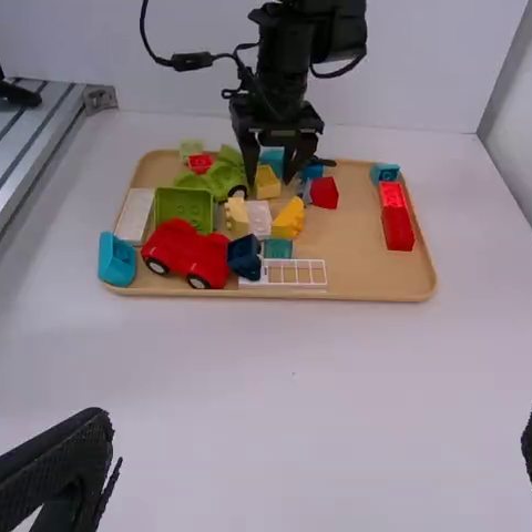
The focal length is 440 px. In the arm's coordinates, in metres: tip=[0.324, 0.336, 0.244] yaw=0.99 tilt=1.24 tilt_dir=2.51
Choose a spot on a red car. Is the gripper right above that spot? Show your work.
Red car: at (175, 248)
Going straight down, the gripper lands: below the image
Gap right in the image ≈ -0.124 m
Gap up in the image ≈ 0.298 m
Image right, in the arm's axes = (cos(yaw), sin(yaw)) = (cos(0.99), sin(0.99)) = (0.549, 0.836)
Image up, in the arm's axes = (-sin(yaw), cos(yaw)) = (-0.836, 0.549)
Move = gap right × image right + gap up × image up = -0.124 × (0.549, 0.836) + 0.298 × (-0.836, 0.549) = (-0.317, 0.060) m
New position = tip + move = (0.324, 0.336) + (-0.317, 0.060) = (0.007, 0.396) m
Length of the move = √((-0.317)² + 0.060²) = 0.323 m
Lined up (within 0.02 m)? 0.323 ≥ 0.02, so no
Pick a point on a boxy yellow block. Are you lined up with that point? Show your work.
Boxy yellow block: at (288, 224)
Going straight down, the gripper lands: below the image
Gap right in the image ≈ -0.007 m
Gap up in the image ≈ 0.360 m
Image right, in the arm's axes = (cos(yaw), sin(yaw)) = (cos(0.99), sin(0.99)) = (0.549, 0.836)
Image up, in the arm's axes = (-sin(yaw), cos(yaw)) = (-0.836, 0.549)
Move = gap right × image right + gap up × image up = -0.007 × (0.549, 0.836) + 0.360 × (-0.836, 0.549) = (-0.305, 0.192) m
New position = tip + move = (0.324, 0.336) + (-0.305, 0.192) = (0.019, 0.528) m
Length of the move = √((-0.305)² + 0.192²) = 0.360 m
Lined up (within 0.02 m)? 0.360 ≥ 0.02, so no
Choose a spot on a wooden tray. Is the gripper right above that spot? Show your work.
Wooden tray: at (365, 272)
Going straight down, the gripper lands: below the image
Gap right in the image ≈ 0.089 m
Gap up in the image ≈ 0.322 m
Image right, in the arm's axes = (cos(yaw), sin(yaw)) = (cos(0.99), sin(0.99)) = (0.549, 0.836)
Image up, in the arm's axes = (-sin(yaw), cos(yaw)) = (-0.836, 0.549)
Move = gap right × image right + gap up × image up = 0.089 × (0.549, 0.836) + 0.322 × (-0.836, 0.549) = (-0.220, 0.251) m
New position = tip + move = (0.324, 0.336) + (-0.220, 0.251) = (0.104, 0.587) m
Length of the move = √((-0.220)² + 0.251²) = 0.334 m
Lined up (within 0.02 m)? 0.334 ≥ 0.02, so no
